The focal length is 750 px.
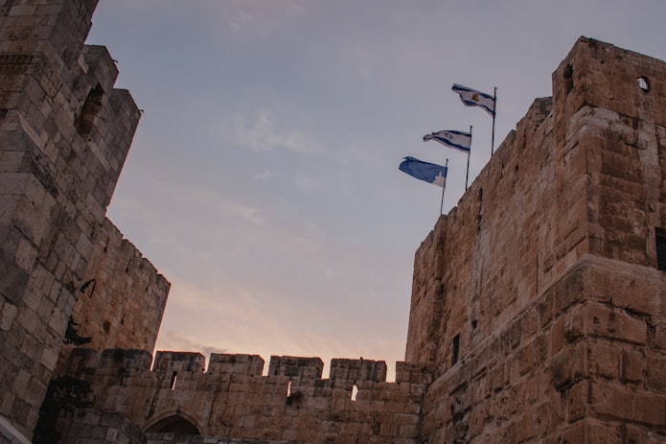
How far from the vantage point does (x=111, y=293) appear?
19215mm

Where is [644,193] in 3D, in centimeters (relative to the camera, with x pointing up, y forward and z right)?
(47, 1176, 504)

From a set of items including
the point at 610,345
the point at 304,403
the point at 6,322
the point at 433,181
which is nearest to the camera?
the point at 6,322

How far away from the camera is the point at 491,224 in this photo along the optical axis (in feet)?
52.0

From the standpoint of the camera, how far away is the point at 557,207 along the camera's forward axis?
12.4 meters

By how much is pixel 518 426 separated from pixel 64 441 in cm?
664

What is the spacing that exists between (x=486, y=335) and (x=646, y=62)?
19.2 feet

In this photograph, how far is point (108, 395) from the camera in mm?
17056

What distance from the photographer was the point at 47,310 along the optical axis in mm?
8738

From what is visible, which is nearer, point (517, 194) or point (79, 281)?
point (79, 281)

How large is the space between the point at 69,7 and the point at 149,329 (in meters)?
13.4

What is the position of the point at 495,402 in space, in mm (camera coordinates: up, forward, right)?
(-3138, 12738, 2836)

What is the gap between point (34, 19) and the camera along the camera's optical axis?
9.15m

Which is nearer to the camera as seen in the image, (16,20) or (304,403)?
(16,20)

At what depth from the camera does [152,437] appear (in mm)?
9874

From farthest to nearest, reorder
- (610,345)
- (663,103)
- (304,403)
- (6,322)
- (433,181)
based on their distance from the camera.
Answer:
(433,181) → (304,403) → (663,103) → (610,345) → (6,322)

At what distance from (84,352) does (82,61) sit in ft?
31.9

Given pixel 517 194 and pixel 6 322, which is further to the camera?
pixel 517 194

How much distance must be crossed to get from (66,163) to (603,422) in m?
7.60

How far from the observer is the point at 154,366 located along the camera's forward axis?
1720 cm

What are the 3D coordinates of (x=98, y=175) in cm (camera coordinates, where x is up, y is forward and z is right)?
(60, 991, -302)

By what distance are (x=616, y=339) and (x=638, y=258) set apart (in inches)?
60.3

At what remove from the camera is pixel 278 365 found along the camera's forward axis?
16.8 m
